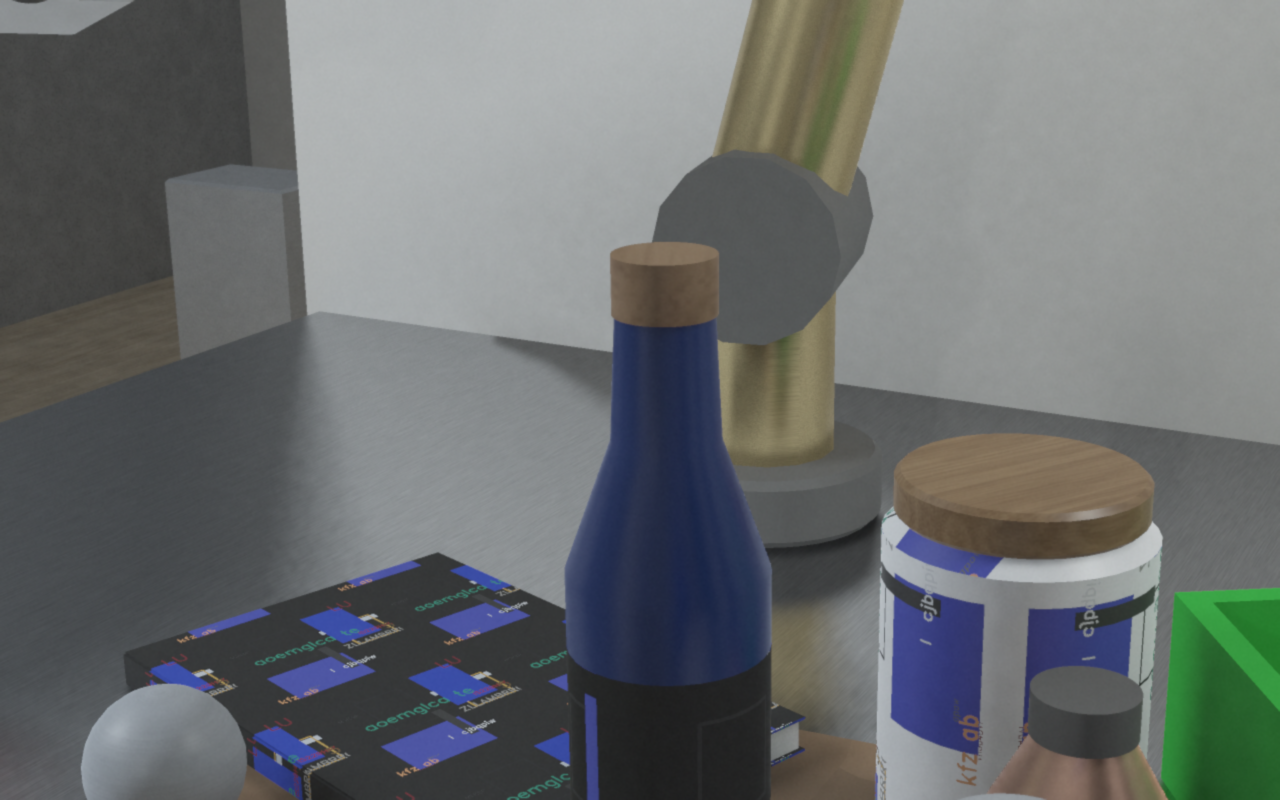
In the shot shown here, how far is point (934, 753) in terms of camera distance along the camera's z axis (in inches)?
23.33

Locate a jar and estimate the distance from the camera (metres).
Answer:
(1004, 598), 0.566 metres

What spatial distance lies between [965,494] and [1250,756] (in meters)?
0.137

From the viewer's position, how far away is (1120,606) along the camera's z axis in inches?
22.53

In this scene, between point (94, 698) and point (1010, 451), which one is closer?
point (1010, 451)

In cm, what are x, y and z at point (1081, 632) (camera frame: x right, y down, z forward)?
(13.4, 7.1, 56.9)

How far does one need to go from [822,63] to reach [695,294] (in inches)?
15.72

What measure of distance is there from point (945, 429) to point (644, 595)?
2.039 feet

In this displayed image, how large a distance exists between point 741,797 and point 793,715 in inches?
7.32

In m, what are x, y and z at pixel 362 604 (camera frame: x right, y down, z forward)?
(-0.123, 0.091, 0.831)

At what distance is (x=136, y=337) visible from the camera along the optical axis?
3950mm

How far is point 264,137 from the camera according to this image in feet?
15.287

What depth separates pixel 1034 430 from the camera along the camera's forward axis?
110.3cm

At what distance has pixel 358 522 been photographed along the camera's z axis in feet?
3.192

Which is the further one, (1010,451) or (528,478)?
(528,478)

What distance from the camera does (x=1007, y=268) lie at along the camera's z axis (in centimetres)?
112.4

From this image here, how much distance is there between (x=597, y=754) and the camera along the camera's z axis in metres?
0.535

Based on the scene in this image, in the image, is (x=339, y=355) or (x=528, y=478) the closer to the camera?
(x=528, y=478)
